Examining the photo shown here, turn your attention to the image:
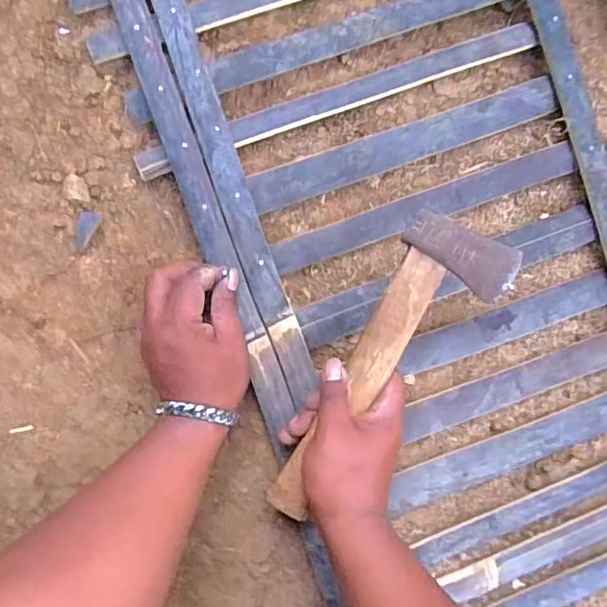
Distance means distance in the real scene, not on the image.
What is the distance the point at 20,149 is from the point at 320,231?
263mm

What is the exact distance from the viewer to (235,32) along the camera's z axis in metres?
0.466

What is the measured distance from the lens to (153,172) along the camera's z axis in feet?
1.478

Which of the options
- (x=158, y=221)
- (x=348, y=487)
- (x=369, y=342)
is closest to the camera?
(x=348, y=487)

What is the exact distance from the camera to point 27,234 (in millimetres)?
446

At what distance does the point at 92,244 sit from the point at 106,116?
0.110m

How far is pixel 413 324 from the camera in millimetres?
420

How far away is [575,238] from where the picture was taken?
1.634 feet

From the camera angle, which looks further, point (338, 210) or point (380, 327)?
point (338, 210)

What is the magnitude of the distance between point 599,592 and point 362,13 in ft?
1.929

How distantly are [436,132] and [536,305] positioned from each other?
185mm

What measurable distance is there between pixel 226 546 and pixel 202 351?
0.637 ft

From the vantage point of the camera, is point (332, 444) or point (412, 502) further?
point (412, 502)

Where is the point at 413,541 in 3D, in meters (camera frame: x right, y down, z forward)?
(0.102, 0.220, 0.490)

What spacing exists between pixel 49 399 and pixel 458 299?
37.8cm

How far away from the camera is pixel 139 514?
1.073 ft

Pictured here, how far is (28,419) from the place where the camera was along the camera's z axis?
44.6 cm

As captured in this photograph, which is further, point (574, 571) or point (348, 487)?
point (574, 571)

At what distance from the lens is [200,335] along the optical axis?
396mm

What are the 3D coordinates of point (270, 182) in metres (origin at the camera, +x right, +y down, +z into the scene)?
(-0.029, -0.106, 0.464)

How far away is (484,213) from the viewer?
19.63 inches

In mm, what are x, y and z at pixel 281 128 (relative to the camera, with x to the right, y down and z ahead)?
(-19, -154, 466)

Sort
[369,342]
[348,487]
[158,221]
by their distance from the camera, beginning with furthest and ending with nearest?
[158,221] > [369,342] > [348,487]
